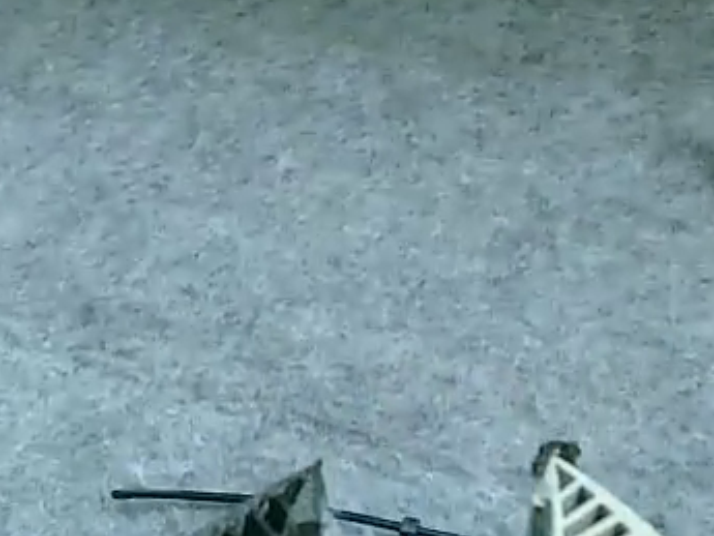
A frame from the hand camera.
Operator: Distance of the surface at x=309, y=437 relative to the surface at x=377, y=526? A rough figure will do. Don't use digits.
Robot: Thirty-one millimetres
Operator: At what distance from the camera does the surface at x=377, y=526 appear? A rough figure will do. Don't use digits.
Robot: Two hundred fifteen millimetres
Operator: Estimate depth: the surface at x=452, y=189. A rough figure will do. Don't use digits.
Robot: Two hundred seventy-four millimetres
